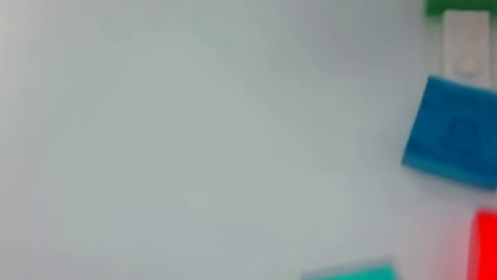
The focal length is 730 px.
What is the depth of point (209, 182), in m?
0.26
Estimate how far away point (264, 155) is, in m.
0.27
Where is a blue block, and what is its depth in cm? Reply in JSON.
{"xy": [460, 141], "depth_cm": 24.6}
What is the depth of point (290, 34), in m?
0.28
